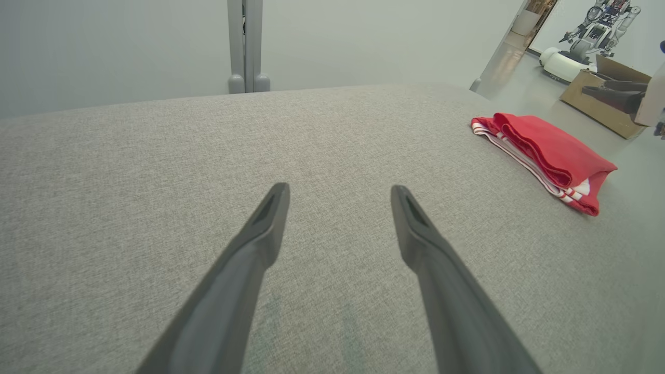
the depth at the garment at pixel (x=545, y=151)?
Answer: Looks like 13.1 inches.
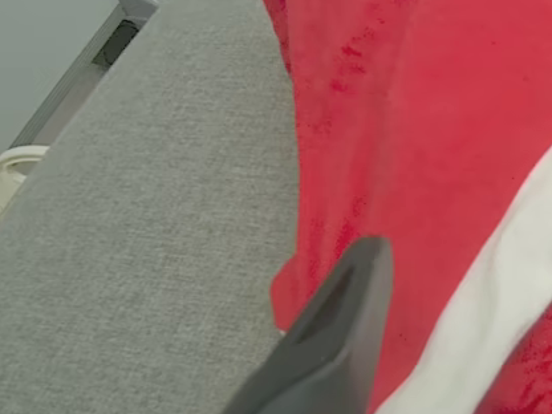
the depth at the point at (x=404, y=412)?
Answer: Looks like 5.3 inches.
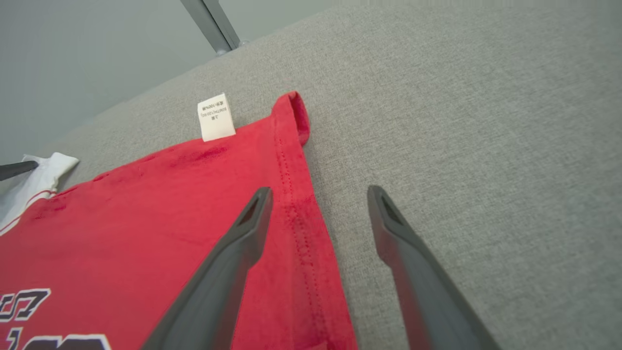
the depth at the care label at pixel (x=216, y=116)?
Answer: Looks like 7.3 inches.
